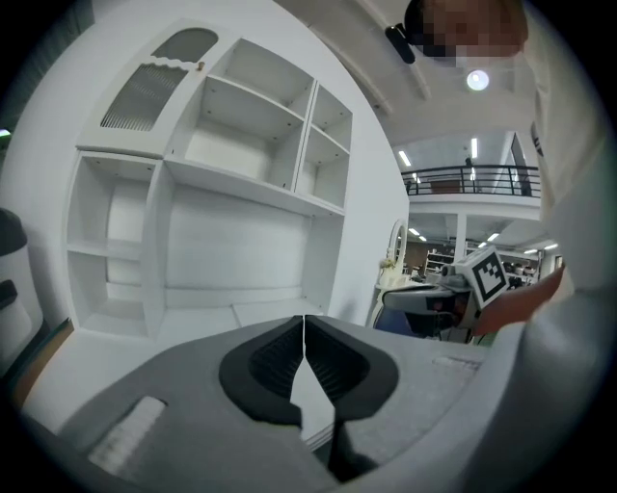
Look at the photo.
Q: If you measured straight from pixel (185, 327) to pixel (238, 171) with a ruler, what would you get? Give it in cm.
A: 65.9 centimetres
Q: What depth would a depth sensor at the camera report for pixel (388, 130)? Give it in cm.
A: It's roughly 367.7 centimetres from the lens.
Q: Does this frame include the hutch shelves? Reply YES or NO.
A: YES
